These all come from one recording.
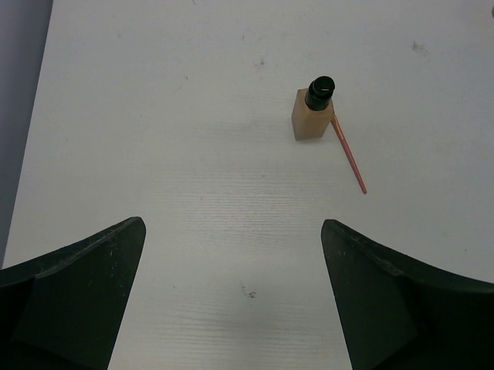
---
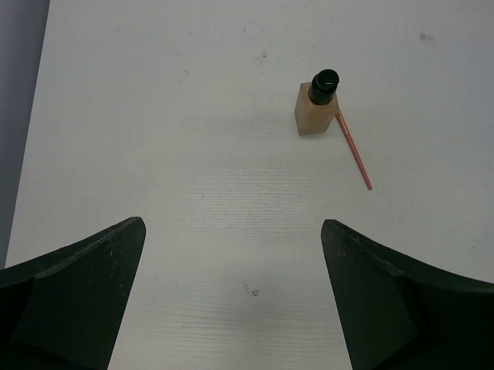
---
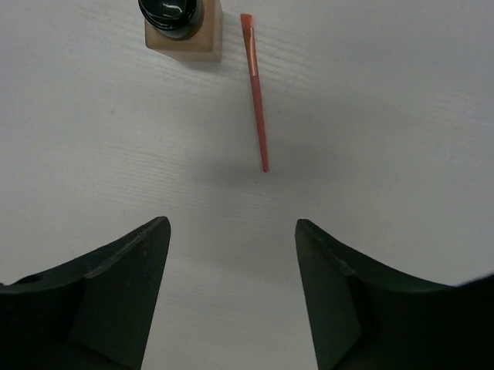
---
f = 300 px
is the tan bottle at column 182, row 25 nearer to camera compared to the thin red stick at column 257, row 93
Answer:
Yes
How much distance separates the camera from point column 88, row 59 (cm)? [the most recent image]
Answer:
Approximately 19.5 cm
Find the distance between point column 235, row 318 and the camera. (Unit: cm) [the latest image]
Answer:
Approximately 26.2 cm
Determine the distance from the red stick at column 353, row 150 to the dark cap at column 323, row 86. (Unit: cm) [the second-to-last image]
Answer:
Approximately 10.7 cm
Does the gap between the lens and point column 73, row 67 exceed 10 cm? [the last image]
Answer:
Yes
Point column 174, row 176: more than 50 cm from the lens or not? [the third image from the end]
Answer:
No
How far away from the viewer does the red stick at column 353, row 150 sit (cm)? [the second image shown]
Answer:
Approximately 33.2 cm
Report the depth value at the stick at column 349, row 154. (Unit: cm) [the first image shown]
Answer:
Approximately 34.1 cm
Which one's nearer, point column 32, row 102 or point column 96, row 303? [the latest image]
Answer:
Point column 96, row 303
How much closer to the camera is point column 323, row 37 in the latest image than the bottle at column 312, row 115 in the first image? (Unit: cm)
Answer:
9.3 cm
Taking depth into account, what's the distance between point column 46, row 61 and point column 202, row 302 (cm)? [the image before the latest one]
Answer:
Approximately 35.8 cm
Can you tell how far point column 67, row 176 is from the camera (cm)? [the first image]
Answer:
Approximately 35.6 cm
